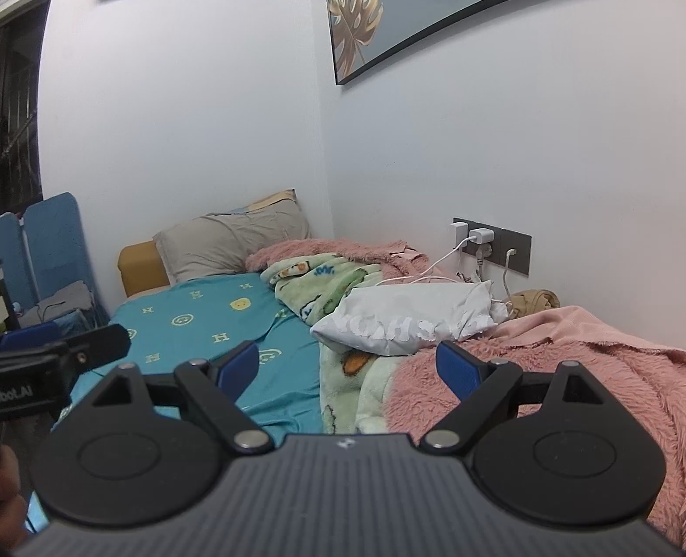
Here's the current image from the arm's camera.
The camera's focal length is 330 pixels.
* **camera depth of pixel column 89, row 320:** 109.4 cm
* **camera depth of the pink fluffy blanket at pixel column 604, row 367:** 21.0 cm
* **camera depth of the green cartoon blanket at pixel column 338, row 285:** 80.9 cm
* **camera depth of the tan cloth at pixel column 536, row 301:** 49.1 cm
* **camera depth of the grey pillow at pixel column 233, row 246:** 131.0 cm
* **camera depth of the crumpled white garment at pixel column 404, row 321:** 44.9 cm
